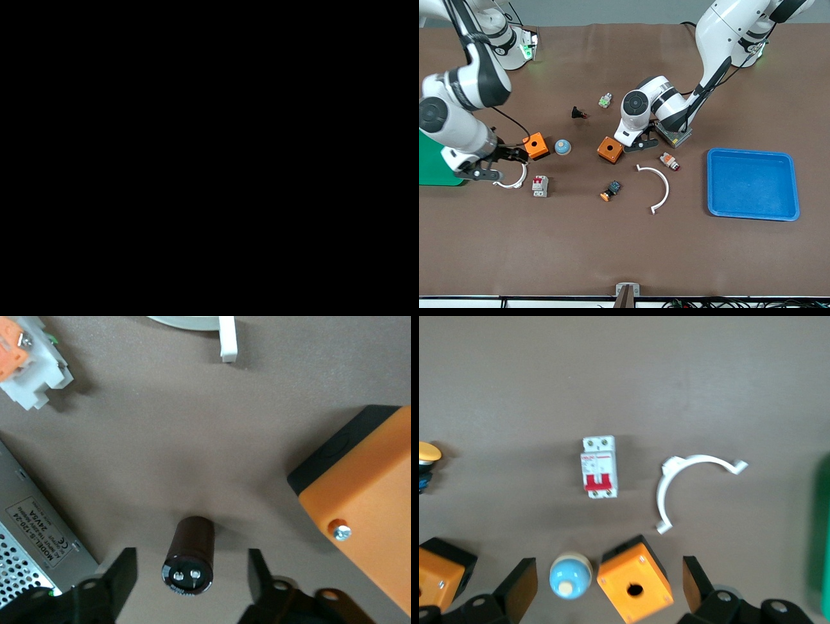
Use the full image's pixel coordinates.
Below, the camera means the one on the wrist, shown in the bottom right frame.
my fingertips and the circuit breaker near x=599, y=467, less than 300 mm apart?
Yep
